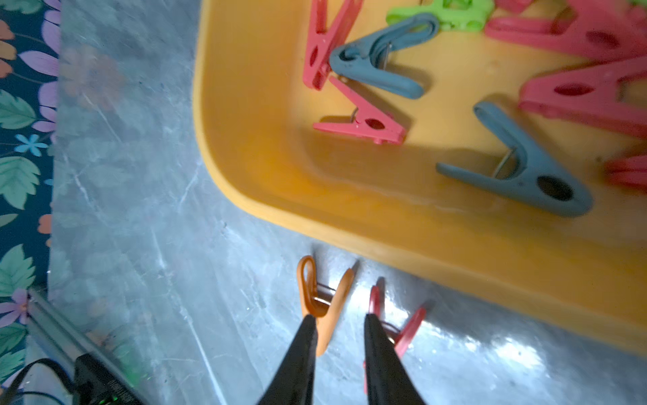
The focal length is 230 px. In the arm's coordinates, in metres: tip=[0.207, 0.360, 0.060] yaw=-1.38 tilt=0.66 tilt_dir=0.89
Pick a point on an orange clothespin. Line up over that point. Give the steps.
Orange clothespin: at (324, 311)
Going straight down, the gripper lands at: (334, 326)
Gap right in the picture ≈ -0.025 m
Gap up in the picture ≈ -0.014 m (measured parallel to the ground, though from here the point appears above the landing spot)
Picture right, in the arm's axes = (cos(yaw), sin(yaw)) = (cos(-1.38), sin(-1.38)) = (0.190, -0.982)
Picture up, in the arm's axes = (-sin(yaw), cos(yaw)) = (0.982, 0.190)
Move = gap right × picture right + gap up × picture up = -0.025 × (0.190, -0.982) + (-0.014) × (0.982, 0.190) = (-0.018, 0.022) m
Target = tip + move = (0.207, 0.360) + (-0.018, 0.022) = (0.189, 0.382) m
Length of the move = √((-0.018)² + 0.022²) = 0.028 m
Already lined up (within 0.02 m)? 0.028 ≥ 0.02, so no
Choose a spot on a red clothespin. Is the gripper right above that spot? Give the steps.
Red clothespin: at (324, 39)
Going straight down, the gripper lands at: (334, 326)
Gap right in the picture ≈ -0.022 m
Gap up in the picture ≈ 0.139 m
Picture right, in the arm's axes = (cos(yaw), sin(yaw)) = (cos(-1.38), sin(-1.38)) = (0.190, -0.982)
Picture up, in the arm's axes = (-sin(yaw), cos(yaw)) = (0.982, 0.190)
Move = gap right × picture right + gap up × picture up = -0.022 × (0.190, -0.982) + 0.139 × (0.982, 0.190) = (0.132, 0.048) m
Target = tip + move = (0.207, 0.360) + (0.132, 0.048) = (0.339, 0.408) m
Length of the move = √(0.132² + 0.048²) = 0.140 m
Lined up (within 0.02 m)? 0.140 ≥ 0.02, so no
